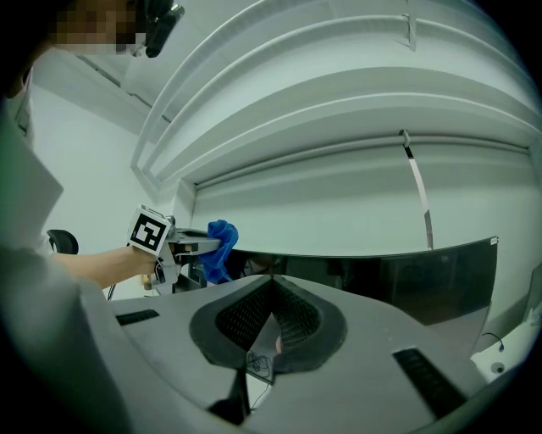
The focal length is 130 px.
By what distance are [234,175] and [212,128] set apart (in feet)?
1.34

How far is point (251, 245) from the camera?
79.4cm

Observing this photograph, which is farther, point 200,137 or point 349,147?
point 200,137

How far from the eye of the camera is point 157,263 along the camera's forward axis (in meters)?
0.19

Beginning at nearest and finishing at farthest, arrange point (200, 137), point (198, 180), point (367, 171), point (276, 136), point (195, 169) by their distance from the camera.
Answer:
point (367, 171) → point (276, 136) → point (200, 137) → point (195, 169) → point (198, 180)

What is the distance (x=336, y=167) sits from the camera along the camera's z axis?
64.5 cm

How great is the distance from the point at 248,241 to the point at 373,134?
3.233ft

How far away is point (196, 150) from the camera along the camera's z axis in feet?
3.40

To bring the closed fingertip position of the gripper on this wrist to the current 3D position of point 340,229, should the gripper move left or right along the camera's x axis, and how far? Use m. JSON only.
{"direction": "right", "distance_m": 0.340}

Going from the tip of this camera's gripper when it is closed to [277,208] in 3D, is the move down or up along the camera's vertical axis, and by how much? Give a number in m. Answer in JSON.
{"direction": "up", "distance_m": 0.082}

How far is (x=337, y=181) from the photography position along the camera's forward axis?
629 millimetres

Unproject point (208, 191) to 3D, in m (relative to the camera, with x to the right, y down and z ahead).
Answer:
(-0.630, -0.225, 1.192)

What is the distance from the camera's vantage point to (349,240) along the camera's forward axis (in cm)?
54.0

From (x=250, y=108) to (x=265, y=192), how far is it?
1.836ft

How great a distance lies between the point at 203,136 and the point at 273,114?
0.61 metres

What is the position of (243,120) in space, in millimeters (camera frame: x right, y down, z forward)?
(-195, -640, 757)

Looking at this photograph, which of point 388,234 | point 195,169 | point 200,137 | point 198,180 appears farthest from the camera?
point 198,180

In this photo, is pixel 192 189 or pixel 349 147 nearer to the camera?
pixel 349 147

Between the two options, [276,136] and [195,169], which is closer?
[276,136]

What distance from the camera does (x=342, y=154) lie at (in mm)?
641

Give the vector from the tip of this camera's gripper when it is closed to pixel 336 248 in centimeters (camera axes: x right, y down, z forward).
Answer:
(31.5, 11.4, 45.3)

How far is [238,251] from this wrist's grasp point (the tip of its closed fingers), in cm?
77.1

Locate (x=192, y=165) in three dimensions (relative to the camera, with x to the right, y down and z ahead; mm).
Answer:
(-755, -458, 1065)

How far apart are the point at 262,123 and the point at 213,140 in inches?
17.83

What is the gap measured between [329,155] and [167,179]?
6.476 feet

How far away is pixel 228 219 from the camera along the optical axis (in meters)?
0.95

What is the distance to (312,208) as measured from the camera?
66.4cm
